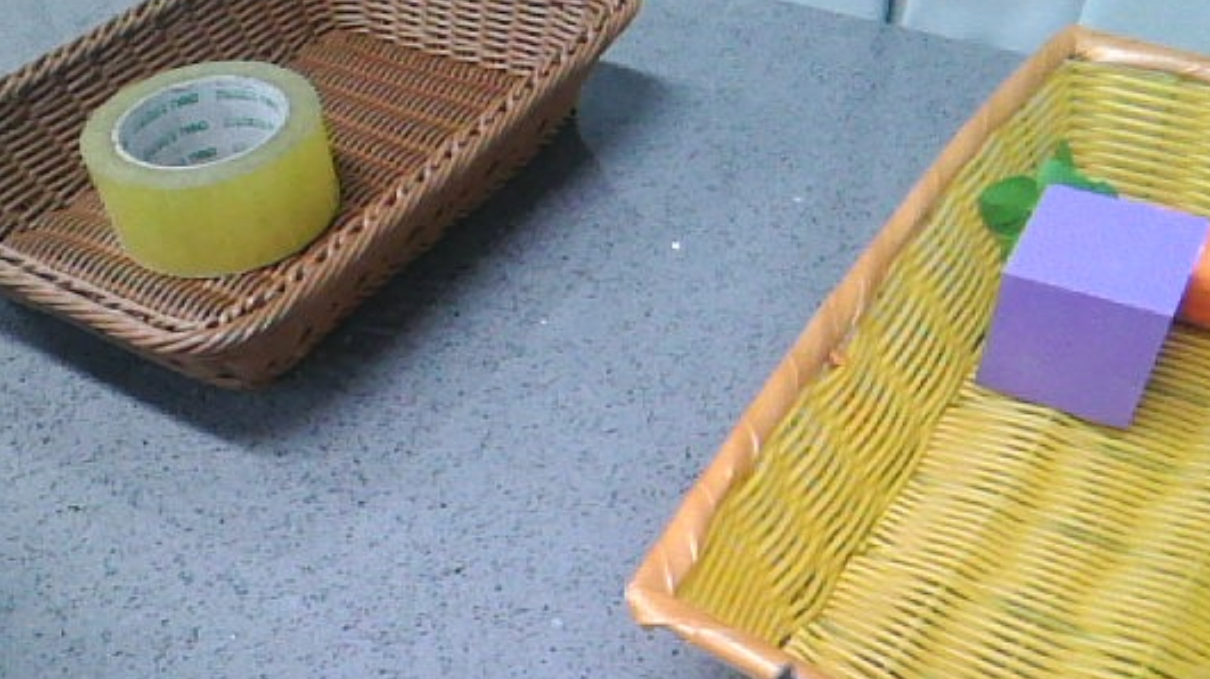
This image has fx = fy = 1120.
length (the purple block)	81 mm.
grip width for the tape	103 mm.
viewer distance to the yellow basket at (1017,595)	386 mm.
